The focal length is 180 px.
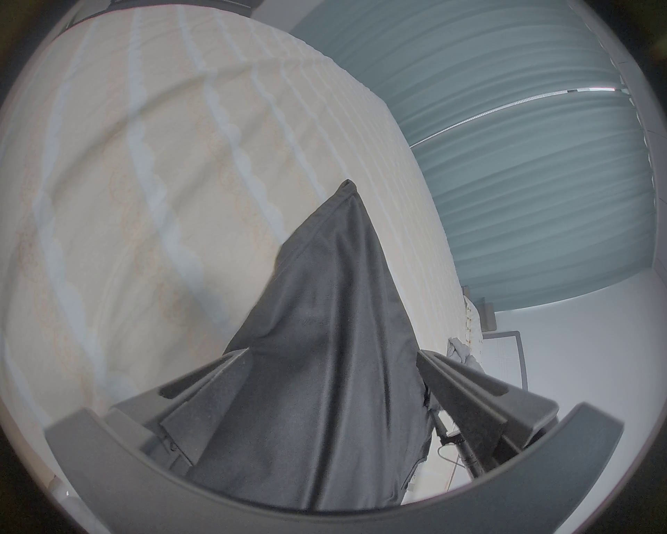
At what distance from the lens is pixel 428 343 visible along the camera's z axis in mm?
368

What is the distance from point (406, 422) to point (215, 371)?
321 millimetres

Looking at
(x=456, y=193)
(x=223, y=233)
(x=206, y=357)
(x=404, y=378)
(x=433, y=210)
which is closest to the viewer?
(x=206, y=357)

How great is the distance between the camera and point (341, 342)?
0.160 metres

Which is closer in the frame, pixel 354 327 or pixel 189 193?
pixel 189 193

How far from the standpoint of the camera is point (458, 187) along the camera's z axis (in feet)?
3.579

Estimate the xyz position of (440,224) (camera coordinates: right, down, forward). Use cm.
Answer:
(65.9, -26.0, 98.4)

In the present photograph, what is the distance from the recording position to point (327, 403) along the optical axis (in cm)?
13.4

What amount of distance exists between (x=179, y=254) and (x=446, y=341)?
2.328 ft

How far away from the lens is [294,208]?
0.535 feet

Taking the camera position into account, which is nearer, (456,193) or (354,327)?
(354,327)

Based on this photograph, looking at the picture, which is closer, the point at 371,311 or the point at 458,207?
the point at 371,311

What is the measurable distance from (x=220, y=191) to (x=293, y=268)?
8.1 centimetres

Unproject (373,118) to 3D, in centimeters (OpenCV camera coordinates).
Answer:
(13.7, -49.2, 48.5)

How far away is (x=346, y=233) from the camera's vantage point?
7.90 inches

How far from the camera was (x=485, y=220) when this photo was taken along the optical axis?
1098mm

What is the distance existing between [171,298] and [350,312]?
5.86 inches

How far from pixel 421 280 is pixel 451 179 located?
1.165 m

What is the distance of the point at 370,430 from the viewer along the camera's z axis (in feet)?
0.545

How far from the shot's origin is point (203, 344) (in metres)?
0.088

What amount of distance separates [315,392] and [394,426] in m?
0.185

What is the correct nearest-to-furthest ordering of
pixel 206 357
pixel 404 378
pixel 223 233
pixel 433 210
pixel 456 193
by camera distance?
pixel 206 357
pixel 223 233
pixel 404 378
pixel 433 210
pixel 456 193

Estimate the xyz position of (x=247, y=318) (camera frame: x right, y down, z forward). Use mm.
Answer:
(-55, 34, 108)
